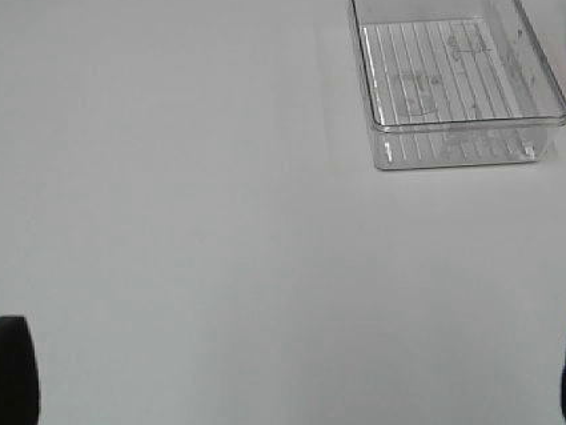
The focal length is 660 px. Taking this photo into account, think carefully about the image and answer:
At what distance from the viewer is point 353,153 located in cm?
48.7

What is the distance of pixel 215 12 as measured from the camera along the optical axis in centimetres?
60.0

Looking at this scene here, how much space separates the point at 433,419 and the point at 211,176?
22.4 cm

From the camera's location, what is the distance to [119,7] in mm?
609

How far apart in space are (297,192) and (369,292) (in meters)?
0.094

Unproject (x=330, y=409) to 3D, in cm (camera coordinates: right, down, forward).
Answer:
(2.7, 10.9, 36.8)

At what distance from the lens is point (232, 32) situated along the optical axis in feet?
1.901

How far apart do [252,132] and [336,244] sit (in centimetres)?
12.2

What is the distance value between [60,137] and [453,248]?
0.994 feet

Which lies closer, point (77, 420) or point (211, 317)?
point (77, 420)

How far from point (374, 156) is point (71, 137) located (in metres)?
0.231

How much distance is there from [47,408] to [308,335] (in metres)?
0.151

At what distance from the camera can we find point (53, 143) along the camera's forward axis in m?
0.503

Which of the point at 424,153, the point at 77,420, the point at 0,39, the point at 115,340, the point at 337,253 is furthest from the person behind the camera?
the point at 0,39

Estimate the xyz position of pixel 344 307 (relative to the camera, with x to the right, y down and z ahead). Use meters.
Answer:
(0.038, 0.058, 0.407)

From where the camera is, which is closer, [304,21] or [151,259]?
[151,259]

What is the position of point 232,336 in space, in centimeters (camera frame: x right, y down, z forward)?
(-3.0, 7.4, 39.8)

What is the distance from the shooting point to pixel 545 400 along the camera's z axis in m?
0.367

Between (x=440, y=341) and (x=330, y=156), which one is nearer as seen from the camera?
(x=440, y=341)

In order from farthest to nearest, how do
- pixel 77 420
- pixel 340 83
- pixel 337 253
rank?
pixel 340 83 > pixel 337 253 > pixel 77 420

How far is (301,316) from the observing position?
405 mm

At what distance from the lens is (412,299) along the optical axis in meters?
0.409

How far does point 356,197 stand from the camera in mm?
460
